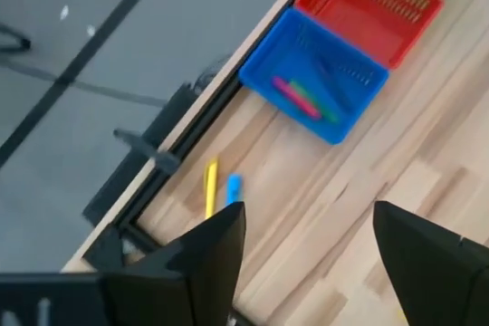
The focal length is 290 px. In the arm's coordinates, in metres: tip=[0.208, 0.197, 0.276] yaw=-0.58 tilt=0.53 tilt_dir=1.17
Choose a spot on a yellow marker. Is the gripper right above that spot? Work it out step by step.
Yellow marker: pixel (211, 186)
Going straight down, the gripper lands at: (317, 215)
Offset right in the image: about -0.143 m
Offset up in the image: about 0.041 m
Image right, in the arm's axes = (cos(yaw), sin(yaw)) = (cos(-0.58), sin(-0.58)) = (0.836, -0.548)
Image up, in the arm's axes = (-sin(yaw), cos(yaw)) = (0.548, 0.836)
Move = offset right * image right + offset up * image up = -0.143 * (0.836, -0.548) + 0.041 * (0.548, 0.836) = (-0.097, 0.113) m
Target = tip + move = (0.208, 0.197) + (-0.097, 0.113) = (0.111, 0.310) m
Distance to move = sqrt((-0.097)^2 + 0.113^2) = 0.149 m
Lined up (within 0.02 m)? 0.149 >= 0.02, so no
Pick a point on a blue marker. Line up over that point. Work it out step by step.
Blue marker: pixel (233, 188)
Going straight down, the gripper lands at: (317, 215)
Offset right in the image: about -0.114 m
Offset up in the image: about 0.038 m
Image right, in the arm's axes = (cos(yaw), sin(yaw)) = (cos(-0.58), sin(-0.58)) = (0.836, -0.548)
Image up, in the arm's axes = (-sin(yaw), cos(yaw)) = (0.548, 0.836)
Move = offset right * image right + offset up * image up = -0.114 * (0.836, -0.548) + 0.038 * (0.548, 0.836) = (-0.074, 0.094) m
Target = tip + move = (0.208, 0.197) + (-0.074, 0.094) = (0.134, 0.291) m
Distance to move = sqrt((-0.074)^2 + 0.094^2) = 0.120 m
Lined up before moving (within 0.02 m)? 0.120 >= 0.02, so no
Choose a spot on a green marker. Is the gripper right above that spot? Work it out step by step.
Green marker: pixel (314, 102)
Going straight down, the gripper lands at: (317, 215)
Offset right in the image: about 0.000 m
Offset up in the image: about 0.157 m
Image right, in the arm's axes = (cos(yaw), sin(yaw)) = (cos(-0.58), sin(-0.58)) = (0.836, -0.548)
Image up, in the arm's axes = (-sin(yaw), cos(yaw)) = (0.548, 0.836)
Move = offset right * image right + offset up * image up = 0.000 * (0.836, -0.548) + 0.157 * (0.548, 0.836) = (0.086, 0.131) m
Target = tip + move = (0.208, 0.197) + (0.086, 0.131) = (0.294, 0.328) m
Distance to move = sqrt(0.086^2 + 0.131^2) = 0.157 m
Lined up (within 0.02 m)? 0.157 >= 0.02, so no
